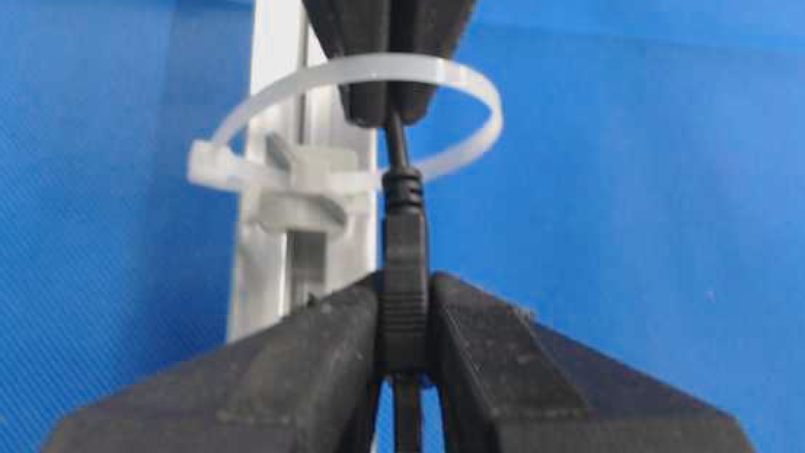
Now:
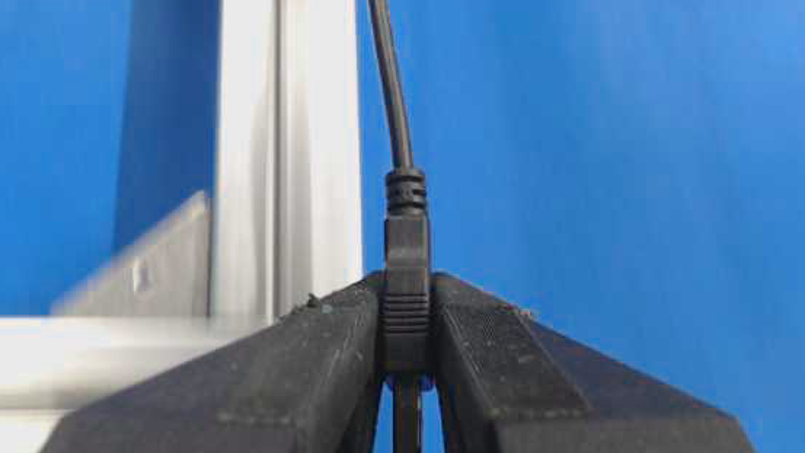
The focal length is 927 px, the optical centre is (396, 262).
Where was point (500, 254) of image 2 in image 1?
out of view
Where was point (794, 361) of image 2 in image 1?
out of view
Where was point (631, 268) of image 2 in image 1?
out of view
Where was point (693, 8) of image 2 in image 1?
[786, 401]
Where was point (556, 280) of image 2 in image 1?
out of view
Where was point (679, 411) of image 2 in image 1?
on the gripper
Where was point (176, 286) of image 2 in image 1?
out of view
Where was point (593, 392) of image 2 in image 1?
on the gripper
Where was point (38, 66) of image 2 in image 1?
out of view
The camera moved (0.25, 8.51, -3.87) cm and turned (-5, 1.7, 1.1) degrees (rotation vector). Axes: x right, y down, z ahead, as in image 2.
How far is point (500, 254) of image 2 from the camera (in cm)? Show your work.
Match in image 1: out of view, so can't triangulate
Estimated depth ~ 22.0 cm
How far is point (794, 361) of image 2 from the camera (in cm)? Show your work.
Match in image 1: out of view, so can't triangulate
Estimated depth ~ 22.2 cm
